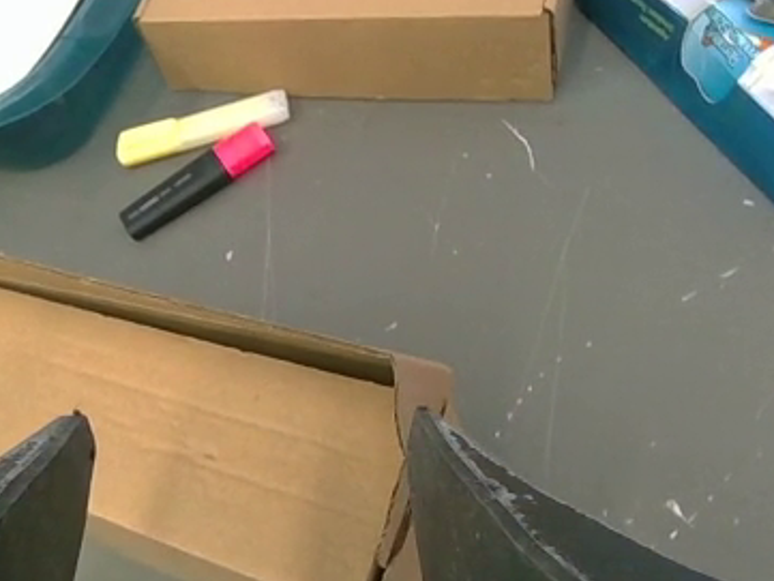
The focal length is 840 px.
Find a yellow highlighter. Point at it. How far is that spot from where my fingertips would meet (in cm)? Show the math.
Where the fingertips would meet: at (248, 432), depth ≈ 14.9 cm
Yellow highlighter: at (168, 138), depth ≈ 54.6 cm
Forward = object depth - fingertip depth = 54.6 - 14.9 = 39.7 cm
Right of the fingertips ≈ -6.2 cm
Down from the fingertips ≈ -13.7 cm
Straight-line distance = √(forward² + right² + down²) = √(39.7² + (-6.2)² + (-13.7)²) = 42.5 cm
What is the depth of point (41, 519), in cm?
11.5
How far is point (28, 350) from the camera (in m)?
0.276
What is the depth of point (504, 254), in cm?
44.5
